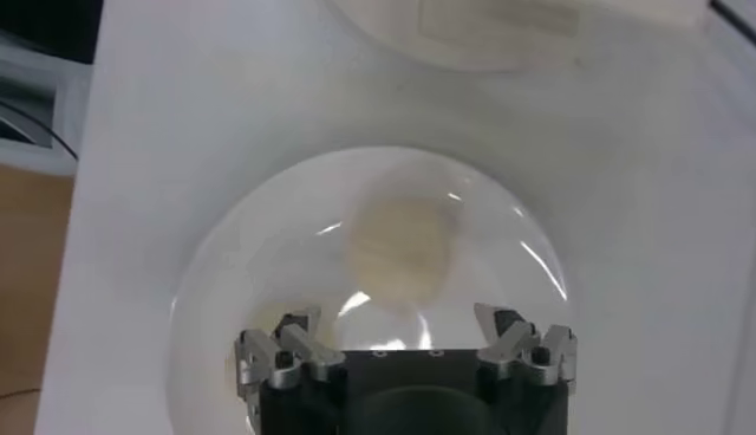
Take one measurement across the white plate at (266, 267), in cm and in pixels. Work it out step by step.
Real size ≈ 29.3 cm
Opposite edges: (172, 332), (526, 211)
Apparent size = √((526 − 172)² + (332 − 211)²) = 374 px
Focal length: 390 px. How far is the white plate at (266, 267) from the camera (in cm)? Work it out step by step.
Distance from the camera = focal length × real size / apparent size = 390 × 29.3 / 374 = 30.6 cm
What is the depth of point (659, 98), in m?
0.35
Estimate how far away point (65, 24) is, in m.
0.69
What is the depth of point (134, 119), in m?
0.28
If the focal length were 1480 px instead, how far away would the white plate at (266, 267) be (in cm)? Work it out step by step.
Distance from the camera = focal length × real size / apparent size = 1480 × 29.3 / 374 = 115.9 cm
